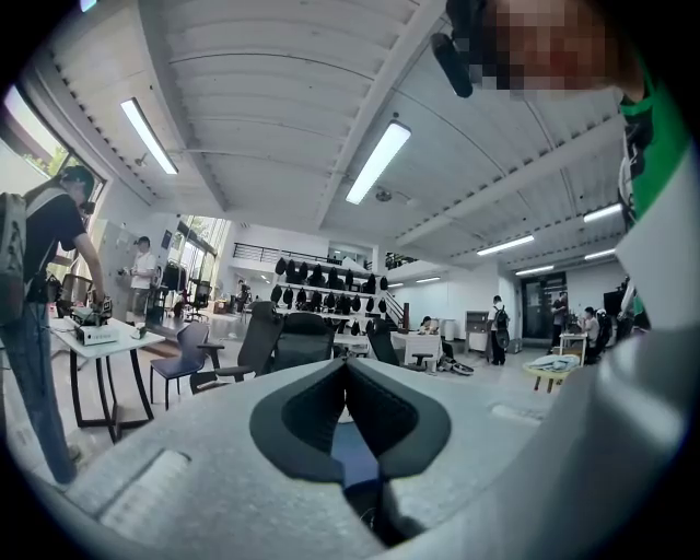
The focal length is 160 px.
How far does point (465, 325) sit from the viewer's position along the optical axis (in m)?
4.442

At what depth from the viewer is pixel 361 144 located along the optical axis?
5.175 feet

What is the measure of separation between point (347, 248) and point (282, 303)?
11.105 feet

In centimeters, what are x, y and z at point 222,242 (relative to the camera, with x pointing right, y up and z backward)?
(-418.4, 119.0, -474.7)

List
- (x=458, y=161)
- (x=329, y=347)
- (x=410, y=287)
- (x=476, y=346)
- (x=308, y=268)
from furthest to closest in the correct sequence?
1. (x=410, y=287)
2. (x=476, y=346)
3. (x=308, y=268)
4. (x=458, y=161)
5. (x=329, y=347)

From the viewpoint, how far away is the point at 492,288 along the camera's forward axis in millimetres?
4014

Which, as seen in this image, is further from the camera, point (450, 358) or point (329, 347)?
point (450, 358)

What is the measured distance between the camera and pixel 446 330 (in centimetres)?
506.6

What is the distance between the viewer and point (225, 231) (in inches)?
189.17

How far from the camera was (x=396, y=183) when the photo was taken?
2.124 m

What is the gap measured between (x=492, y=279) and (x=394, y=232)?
11.456ft

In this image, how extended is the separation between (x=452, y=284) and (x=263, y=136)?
6102mm

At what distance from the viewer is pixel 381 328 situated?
1799 millimetres

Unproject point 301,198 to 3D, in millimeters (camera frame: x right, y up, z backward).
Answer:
(-793, 1378, -2665)

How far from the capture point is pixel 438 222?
9.036ft

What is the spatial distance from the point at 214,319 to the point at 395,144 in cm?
617.3

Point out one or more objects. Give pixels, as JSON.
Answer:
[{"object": "ceiling", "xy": [273, 119]}]

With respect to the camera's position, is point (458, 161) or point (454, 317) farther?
point (454, 317)
